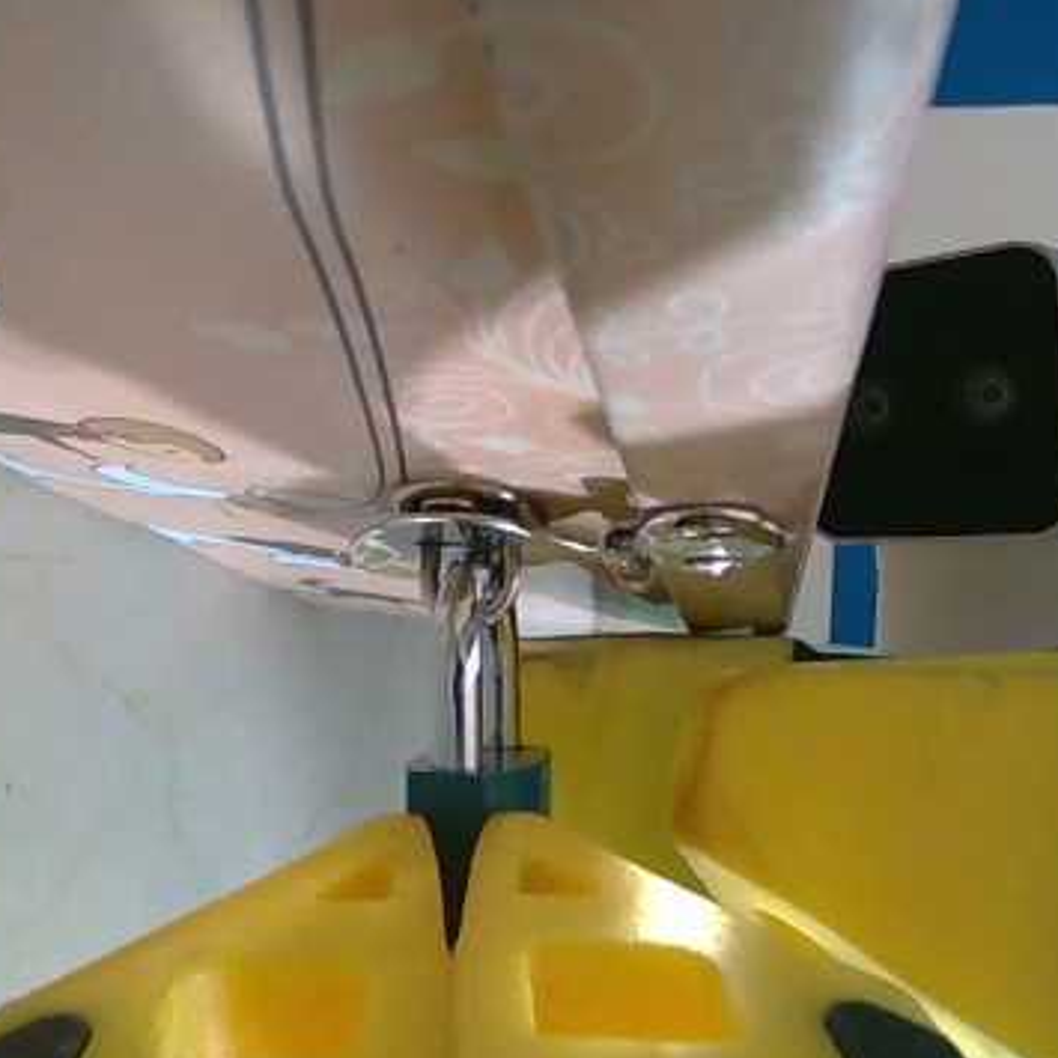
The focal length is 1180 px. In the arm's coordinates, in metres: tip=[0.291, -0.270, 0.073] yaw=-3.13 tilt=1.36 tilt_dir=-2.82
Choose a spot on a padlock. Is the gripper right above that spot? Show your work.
Padlock: pixel (475, 776)
Spot straight below the gripper: (456, 884)
Gap right in the image ≈ 0.002 m
Gap up in the image ≈ 0.008 m
Image right, in the arm's axes = (cos(yaw), sin(yaw)) = (cos(-3.13), sin(-3.13)) = (-1.000, -0.012)
Image up, in the arm's axes = (-sin(yaw), cos(yaw)) = (0.012, -1.000)
Move = gap right × image right + gap up × image up = 0.002 × (-1.000, -0.012) + 0.008 × (0.012, -1.000) = (-0.002, -0.008) m
Target = tip + move = (0.291, -0.270) + (-0.002, -0.008) = (0.289, -0.278) m
Length of the move = √((-0.002)² + (-0.008)²) = 0.008 m
Lined up (within 0.02 m)? 0.008 < 0.02, so yes
